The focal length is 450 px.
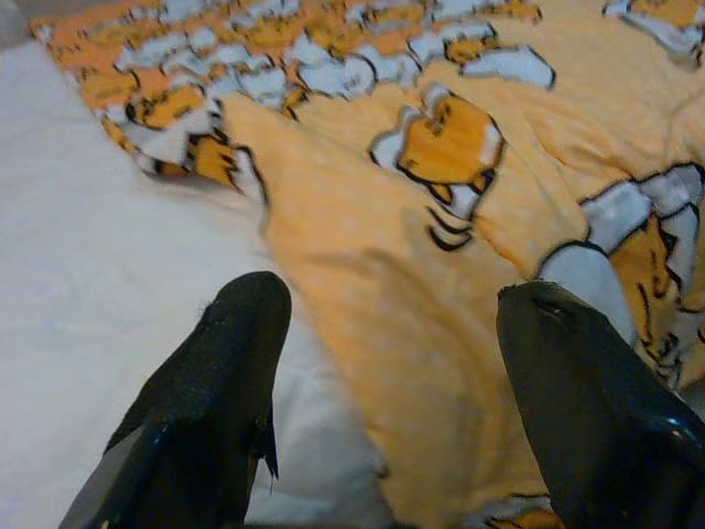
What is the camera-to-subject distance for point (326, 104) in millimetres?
552

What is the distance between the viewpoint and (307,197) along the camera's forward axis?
1.173 ft

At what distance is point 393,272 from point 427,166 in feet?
0.445

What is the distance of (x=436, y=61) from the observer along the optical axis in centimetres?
60.5

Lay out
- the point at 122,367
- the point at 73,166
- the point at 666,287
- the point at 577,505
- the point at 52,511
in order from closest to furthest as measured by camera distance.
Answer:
the point at 577,505
the point at 52,511
the point at 122,367
the point at 666,287
the point at 73,166

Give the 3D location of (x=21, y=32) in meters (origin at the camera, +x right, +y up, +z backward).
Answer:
(-0.733, 0.514, -0.981)

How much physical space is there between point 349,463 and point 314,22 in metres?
0.744

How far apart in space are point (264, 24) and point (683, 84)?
682 millimetres

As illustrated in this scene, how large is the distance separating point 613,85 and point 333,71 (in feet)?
1.152

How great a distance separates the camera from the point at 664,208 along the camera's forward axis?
17.04 inches

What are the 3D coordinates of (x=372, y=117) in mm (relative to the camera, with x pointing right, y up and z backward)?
(18, 169, -508)

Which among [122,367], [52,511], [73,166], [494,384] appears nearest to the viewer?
[52,511]

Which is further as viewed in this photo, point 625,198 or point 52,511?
point 625,198

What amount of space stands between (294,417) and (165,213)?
258 mm

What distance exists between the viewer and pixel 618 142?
0.436 m

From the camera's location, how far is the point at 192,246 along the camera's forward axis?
41.8 centimetres

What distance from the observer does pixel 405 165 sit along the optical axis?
0.427 meters

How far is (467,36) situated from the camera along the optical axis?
649 millimetres

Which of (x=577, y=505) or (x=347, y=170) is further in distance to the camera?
(x=347, y=170)

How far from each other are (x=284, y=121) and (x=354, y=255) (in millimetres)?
153

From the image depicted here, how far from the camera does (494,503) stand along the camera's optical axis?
0.472 m

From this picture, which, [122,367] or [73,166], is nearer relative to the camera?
[122,367]

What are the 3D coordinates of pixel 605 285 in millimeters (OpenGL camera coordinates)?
(211, -16, -382)
